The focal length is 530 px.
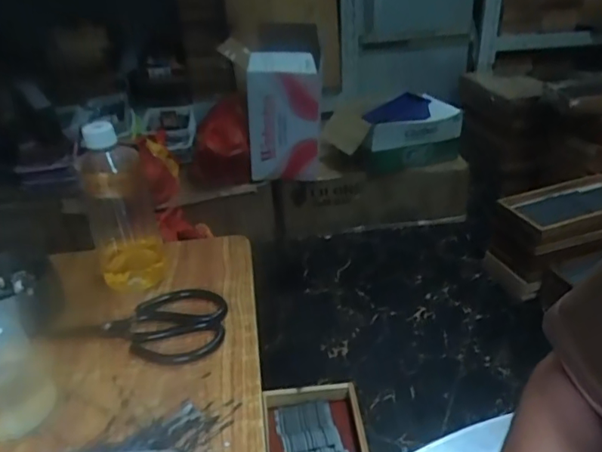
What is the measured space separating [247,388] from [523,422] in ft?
0.751

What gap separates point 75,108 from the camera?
7.114 feet

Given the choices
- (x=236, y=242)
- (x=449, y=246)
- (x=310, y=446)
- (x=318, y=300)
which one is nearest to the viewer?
(x=236, y=242)

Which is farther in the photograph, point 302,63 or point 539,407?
point 302,63

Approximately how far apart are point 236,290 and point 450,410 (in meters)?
0.968

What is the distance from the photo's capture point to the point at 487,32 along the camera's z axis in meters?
2.261

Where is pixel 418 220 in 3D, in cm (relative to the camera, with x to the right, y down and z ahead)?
(47.2, -2.2, 209.0)

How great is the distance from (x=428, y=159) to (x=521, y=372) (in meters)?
0.840

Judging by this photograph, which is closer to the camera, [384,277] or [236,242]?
[236,242]

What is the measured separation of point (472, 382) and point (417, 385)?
0.486 ft

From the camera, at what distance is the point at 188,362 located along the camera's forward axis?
497mm

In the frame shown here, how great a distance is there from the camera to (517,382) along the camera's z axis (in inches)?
55.56

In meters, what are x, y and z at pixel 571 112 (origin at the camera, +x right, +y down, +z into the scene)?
(0.917, -0.385, 1.758)

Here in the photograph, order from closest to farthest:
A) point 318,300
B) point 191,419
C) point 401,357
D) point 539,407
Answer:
point 539,407
point 191,419
point 401,357
point 318,300

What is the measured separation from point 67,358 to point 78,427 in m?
0.080

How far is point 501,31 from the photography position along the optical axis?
2.251 meters

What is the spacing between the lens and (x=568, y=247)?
5.072 ft

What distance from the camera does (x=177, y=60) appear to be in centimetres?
216.9

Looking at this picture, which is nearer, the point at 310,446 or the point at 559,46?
the point at 310,446

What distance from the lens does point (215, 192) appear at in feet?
5.924

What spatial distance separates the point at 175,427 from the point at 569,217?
1.461m

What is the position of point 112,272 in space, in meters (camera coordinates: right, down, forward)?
(-0.213, 0.053, 0.601)

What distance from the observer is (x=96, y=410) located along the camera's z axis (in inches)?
17.94
